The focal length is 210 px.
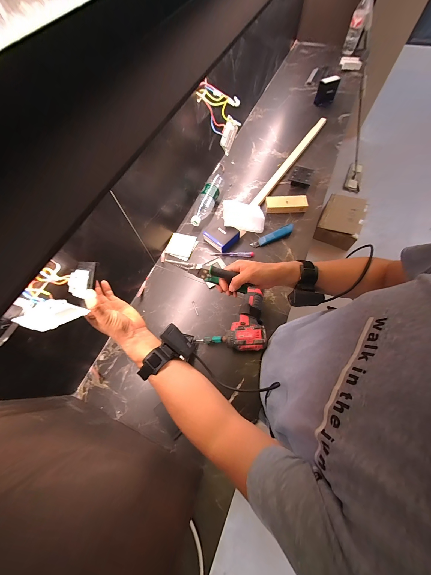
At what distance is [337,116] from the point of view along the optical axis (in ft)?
3.18

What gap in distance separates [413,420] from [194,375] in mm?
300

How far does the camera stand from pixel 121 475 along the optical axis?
342 millimetres

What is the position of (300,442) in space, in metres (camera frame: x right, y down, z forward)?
(0.129, 0.236, 0.316)

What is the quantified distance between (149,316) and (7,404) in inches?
13.10

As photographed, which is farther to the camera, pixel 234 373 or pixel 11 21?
pixel 234 373

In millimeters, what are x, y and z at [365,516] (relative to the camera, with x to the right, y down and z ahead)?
(118, 180, 164)

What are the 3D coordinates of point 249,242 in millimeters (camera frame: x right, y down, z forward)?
(120, -159, 728)

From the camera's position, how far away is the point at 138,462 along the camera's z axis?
397 mm

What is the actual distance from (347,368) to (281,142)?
1029 mm

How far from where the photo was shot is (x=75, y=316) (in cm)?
35.2

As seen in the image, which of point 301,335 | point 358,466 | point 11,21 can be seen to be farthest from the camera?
point 301,335

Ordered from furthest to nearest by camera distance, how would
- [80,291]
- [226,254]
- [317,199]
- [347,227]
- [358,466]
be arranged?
[347,227]
[317,199]
[226,254]
[80,291]
[358,466]

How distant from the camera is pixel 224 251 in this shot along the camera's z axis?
708mm

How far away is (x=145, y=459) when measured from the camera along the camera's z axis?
0.42 metres

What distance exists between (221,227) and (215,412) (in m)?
0.55

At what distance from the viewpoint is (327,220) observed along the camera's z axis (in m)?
1.68

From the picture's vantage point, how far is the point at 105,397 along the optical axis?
1.801 feet

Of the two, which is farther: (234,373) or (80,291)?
(234,373)

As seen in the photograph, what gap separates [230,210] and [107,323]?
20.93 inches

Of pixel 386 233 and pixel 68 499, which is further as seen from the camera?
pixel 386 233

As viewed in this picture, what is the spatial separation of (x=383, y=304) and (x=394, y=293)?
25 millimetres

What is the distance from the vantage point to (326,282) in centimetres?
43.9
